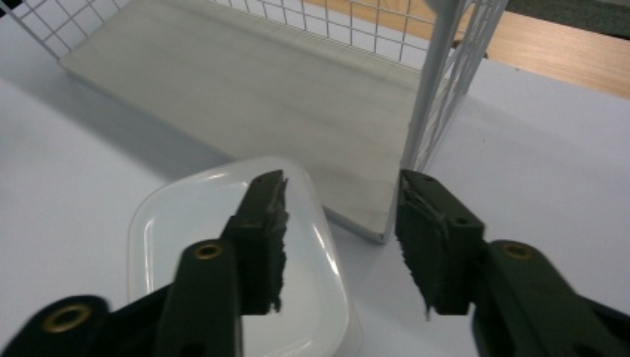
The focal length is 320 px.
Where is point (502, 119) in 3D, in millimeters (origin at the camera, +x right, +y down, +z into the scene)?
(158, -49, 268)

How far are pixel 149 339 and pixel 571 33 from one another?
0.433 m

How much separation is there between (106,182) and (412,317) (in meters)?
0.277

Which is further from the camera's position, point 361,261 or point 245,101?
point 245,101

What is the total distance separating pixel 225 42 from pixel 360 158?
0.205 m

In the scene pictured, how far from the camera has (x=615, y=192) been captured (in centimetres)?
23.1

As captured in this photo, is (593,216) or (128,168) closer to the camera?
(593,216)

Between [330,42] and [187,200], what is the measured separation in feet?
0.672

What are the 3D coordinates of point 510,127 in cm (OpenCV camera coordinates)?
(16.2, -4.2, 26.5)

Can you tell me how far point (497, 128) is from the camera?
265mm

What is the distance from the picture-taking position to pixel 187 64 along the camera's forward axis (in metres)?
0.334

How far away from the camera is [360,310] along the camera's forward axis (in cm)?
21.7

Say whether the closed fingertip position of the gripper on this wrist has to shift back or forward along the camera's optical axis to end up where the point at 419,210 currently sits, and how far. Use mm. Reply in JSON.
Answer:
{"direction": "back", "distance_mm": 27}

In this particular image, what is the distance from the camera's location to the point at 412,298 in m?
0.216

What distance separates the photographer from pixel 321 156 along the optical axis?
0.856 feet

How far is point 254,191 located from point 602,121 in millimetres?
303

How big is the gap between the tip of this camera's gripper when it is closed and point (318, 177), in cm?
14.0

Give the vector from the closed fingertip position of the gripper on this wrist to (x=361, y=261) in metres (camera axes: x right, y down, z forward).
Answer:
(0.025, 0.053, 0.119)

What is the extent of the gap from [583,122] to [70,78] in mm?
504

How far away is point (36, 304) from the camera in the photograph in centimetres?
24.4

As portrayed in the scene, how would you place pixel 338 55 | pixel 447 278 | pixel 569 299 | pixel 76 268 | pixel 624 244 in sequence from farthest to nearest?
pixel 338 55, pixel 76 268, pixel 624 244, pixel 447 278, pixel 569 299

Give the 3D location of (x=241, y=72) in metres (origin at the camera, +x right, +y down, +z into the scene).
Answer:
(-0.072, -0.105, 0.320)

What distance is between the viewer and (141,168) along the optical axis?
291 mm

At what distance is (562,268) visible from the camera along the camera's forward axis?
0.695 feet

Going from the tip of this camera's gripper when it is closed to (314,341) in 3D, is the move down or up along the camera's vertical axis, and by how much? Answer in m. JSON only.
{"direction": "down", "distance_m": 0.101}

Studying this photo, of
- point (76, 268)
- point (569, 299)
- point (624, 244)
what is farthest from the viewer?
point (76, 268)
